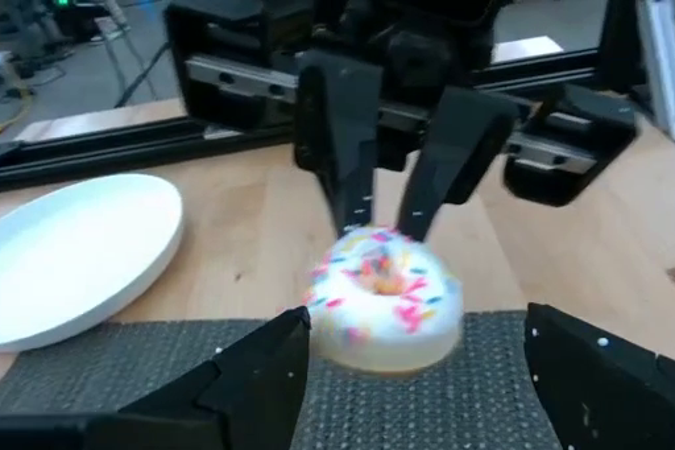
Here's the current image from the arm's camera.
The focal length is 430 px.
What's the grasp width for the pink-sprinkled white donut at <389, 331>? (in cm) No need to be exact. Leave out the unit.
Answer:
4
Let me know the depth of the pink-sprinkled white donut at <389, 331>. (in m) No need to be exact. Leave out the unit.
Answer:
0.10
